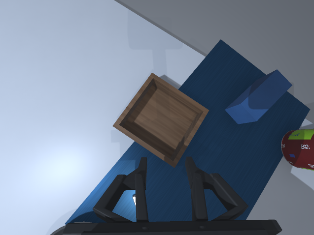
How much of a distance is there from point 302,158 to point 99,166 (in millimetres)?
311

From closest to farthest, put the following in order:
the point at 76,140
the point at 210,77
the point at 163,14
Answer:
the point at 76,140 < the point at 210,77 < the point at 163,14

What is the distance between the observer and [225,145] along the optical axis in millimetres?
231

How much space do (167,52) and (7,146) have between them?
0.983 ft

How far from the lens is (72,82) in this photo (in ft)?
0.743

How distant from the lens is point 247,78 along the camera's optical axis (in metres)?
0.254

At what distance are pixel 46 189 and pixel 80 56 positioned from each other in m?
0.217

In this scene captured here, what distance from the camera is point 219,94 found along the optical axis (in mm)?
244

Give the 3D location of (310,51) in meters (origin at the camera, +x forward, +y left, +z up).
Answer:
(1.192, -1.367, 0.590)

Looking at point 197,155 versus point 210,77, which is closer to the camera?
point 197,155

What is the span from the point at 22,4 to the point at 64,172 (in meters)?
0.305

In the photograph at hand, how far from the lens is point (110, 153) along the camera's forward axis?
0.701 ft

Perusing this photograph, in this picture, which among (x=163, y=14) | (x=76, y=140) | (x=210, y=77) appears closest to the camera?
(x=76, y=140)

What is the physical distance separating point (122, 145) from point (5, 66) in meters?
0.233

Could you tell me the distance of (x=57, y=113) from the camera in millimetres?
217

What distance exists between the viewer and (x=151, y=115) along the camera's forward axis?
0.225m

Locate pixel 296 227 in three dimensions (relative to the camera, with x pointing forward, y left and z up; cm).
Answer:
(21.9, -22.8, -18.1)

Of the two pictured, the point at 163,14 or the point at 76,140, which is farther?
the point at 163,14

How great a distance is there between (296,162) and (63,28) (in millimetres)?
457

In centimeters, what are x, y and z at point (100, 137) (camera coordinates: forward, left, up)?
(21.6, 9.0, -3.2)

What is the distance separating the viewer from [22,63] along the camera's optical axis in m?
0.225

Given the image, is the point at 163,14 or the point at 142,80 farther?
the point at 163,14

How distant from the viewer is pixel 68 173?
0.670 ft
